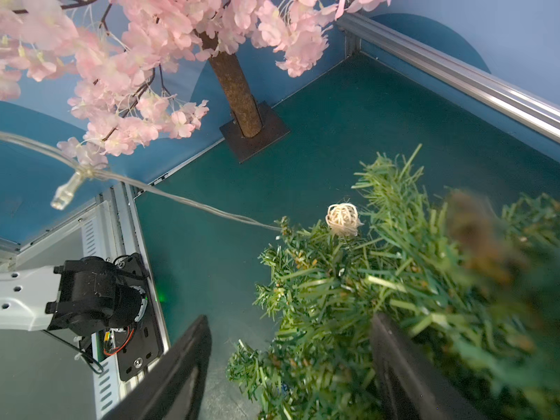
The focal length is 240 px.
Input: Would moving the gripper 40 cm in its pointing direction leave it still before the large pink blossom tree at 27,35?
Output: No.
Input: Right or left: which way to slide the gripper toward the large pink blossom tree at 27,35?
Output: Confirmed: left.
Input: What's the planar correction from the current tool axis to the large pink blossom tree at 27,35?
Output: Move 23.7 cm left and 11.6 cm up.
